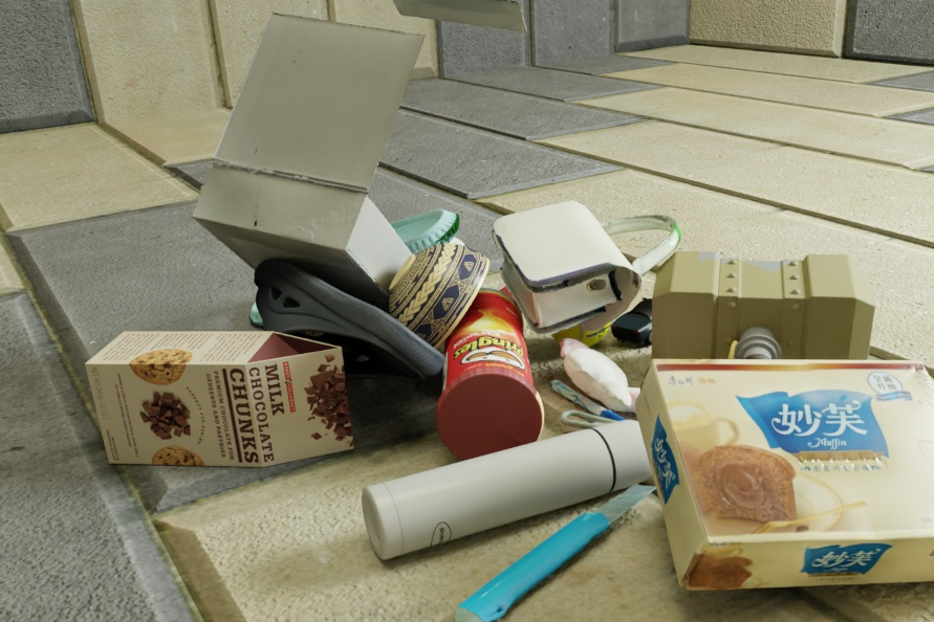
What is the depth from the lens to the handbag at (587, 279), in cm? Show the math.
Edge pixels: (493, 237), (680, 237)
True span across the view: about 18.1 cm
Span in the image = 680 - 493 = 187 px
Focal length: about 960 px
Depth = focal length * true span / span in the image = 960 * 18.1 / 187 = 92.9 cm
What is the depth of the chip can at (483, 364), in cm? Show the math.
Edge pixels: (483, 288), (519, 446)
True span across the view: about 14.5 cm
Span in the image = sqrt((519 - 483)^2 + (446 - 288)^2) = 162 px
Depth = focal length * true span / span in the image = 960 * 14.5 / 162 = 85.9 cm
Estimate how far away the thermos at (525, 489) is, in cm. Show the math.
Edge pixels: (365, 526), (644, 445)
True span across the view: about 21.4 cm
Span in the image = sqrt((644 - 365)^2 + (526 - 445)^2) = 291 px
Depth = focal length * true span / span in the image = 960 * 21.4 / 291 = 70.6 cm
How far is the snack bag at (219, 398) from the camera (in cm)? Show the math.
Edge pixels: (91, 395), (347, 395)
True span across the view: about 21.8 cm
Span in the image = 347 - 91 = 256 px
Depth = focal length * true span / span in the image = 960 * 21.8 / 256 = 81.8 cm
